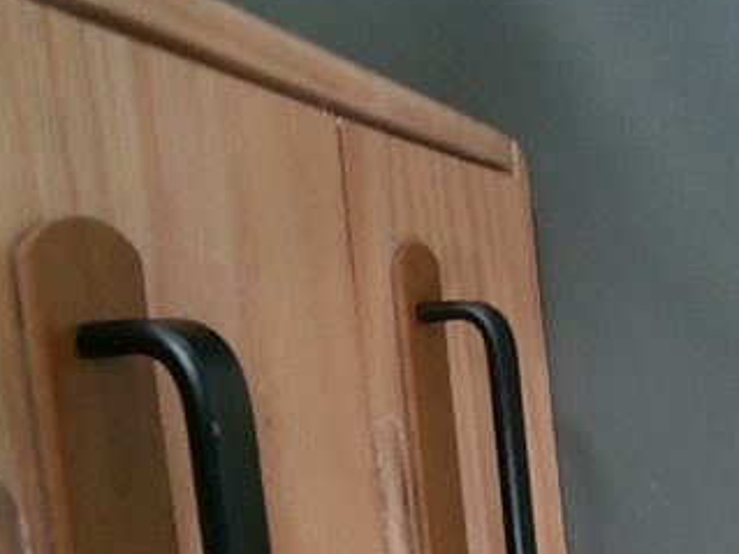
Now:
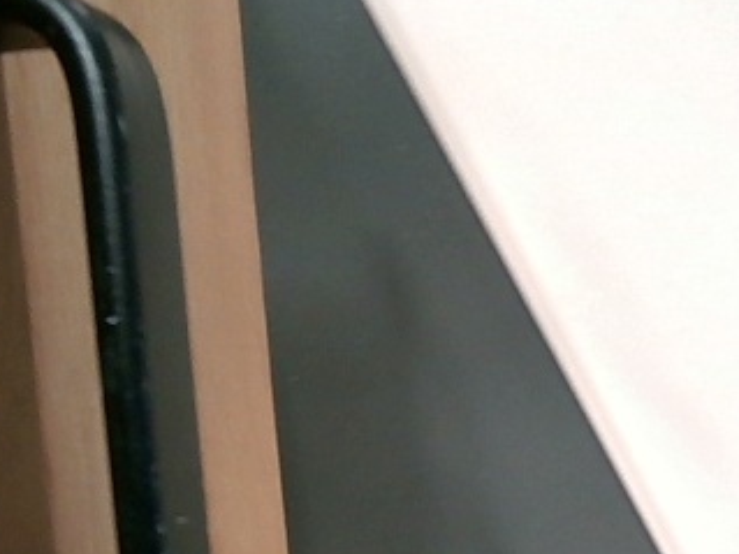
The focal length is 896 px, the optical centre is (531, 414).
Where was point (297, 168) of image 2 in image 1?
out of view
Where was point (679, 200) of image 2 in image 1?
out of view
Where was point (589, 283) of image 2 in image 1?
out of view
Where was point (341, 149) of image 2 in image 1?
out of view
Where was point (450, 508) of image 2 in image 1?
out of view
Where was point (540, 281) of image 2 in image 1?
out of view
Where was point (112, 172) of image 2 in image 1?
moved
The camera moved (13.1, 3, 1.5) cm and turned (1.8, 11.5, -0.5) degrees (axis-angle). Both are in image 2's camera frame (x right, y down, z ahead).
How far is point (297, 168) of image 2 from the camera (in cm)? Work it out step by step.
In image 1: out of view, so can't triangulate
Estimated depth: about 39.8 cm
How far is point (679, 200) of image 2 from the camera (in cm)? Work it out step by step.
In image 1: out of view, so can't triangulate
Estimated depth: about 36.7 cm
